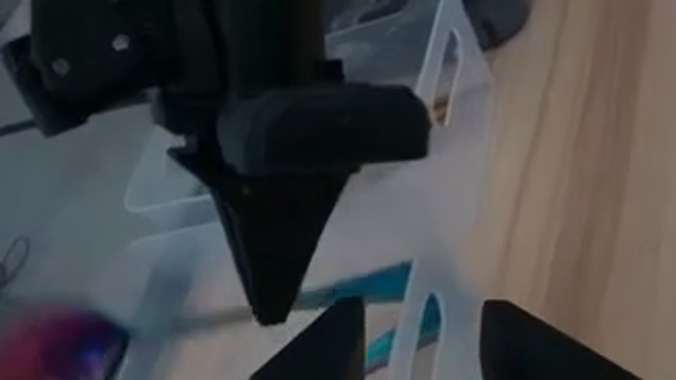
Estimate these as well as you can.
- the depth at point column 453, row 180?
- About 14.4 inches
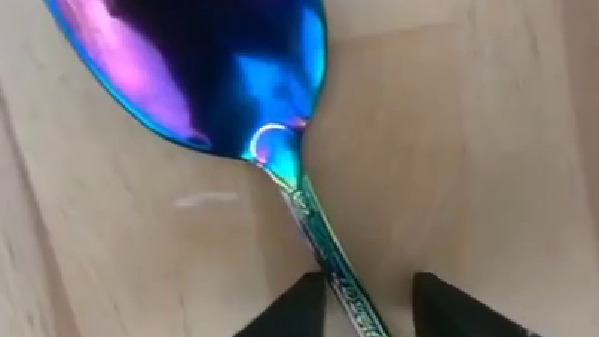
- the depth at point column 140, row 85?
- About 3.5 inches
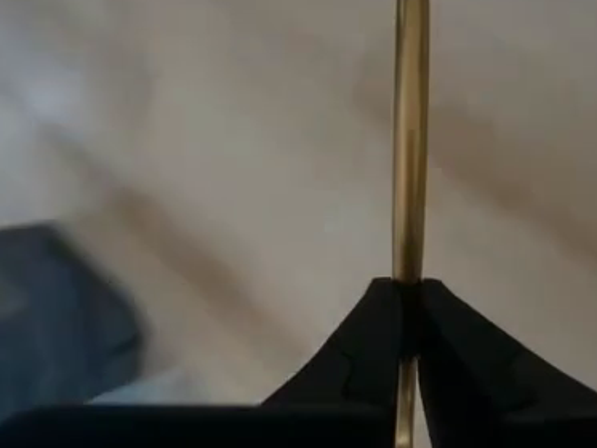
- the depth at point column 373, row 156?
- About 7.5 inches
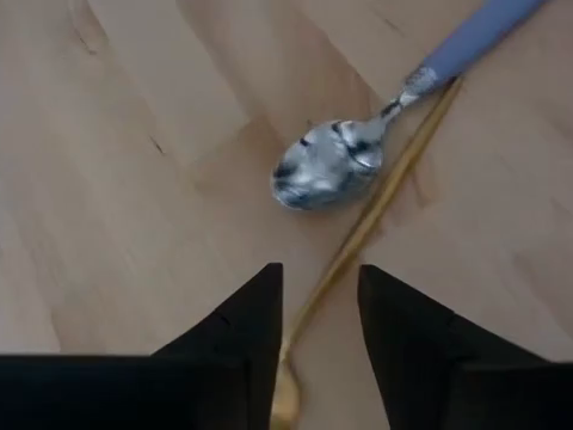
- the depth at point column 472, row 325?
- About 2.7 inches
